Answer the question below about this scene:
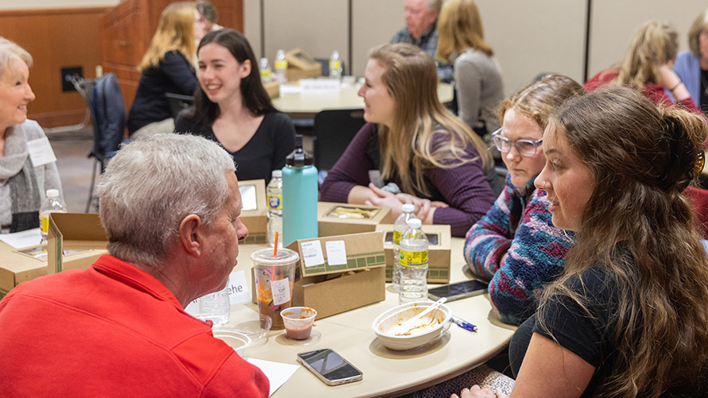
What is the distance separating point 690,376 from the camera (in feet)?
4.55

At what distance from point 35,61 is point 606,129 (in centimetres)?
808

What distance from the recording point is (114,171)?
4.25ft

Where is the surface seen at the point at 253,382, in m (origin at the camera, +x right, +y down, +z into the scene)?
(-0.15, 0.27, 1.13)

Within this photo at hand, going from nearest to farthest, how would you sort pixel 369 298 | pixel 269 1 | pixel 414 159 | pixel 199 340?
pixel 199 340 → pixel 369 298 → pixel 414 159 → pixel 269 1

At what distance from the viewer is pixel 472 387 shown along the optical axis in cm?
182

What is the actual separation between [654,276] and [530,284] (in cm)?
48

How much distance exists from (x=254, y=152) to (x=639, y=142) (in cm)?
215

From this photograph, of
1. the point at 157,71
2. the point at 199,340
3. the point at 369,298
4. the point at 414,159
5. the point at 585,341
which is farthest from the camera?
the point at 157,71

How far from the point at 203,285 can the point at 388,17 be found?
6.77 metres

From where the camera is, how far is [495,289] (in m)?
1.90

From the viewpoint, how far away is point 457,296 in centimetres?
208

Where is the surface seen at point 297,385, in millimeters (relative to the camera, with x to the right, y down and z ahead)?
(-119, 396, 1603)

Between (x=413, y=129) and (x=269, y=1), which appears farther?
(x=269, y=1)

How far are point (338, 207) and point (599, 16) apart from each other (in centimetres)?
464

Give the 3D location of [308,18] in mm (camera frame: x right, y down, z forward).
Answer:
(-495, -1957, 8381)

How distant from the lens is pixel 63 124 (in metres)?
8.83

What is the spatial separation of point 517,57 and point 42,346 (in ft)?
20.9

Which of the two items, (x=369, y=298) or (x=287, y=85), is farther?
(x=287, y=85)

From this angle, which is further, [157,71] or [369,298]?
[157,71]

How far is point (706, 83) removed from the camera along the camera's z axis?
4.64 meters

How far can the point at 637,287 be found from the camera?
137 centimetres

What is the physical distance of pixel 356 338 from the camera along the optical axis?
1.84m
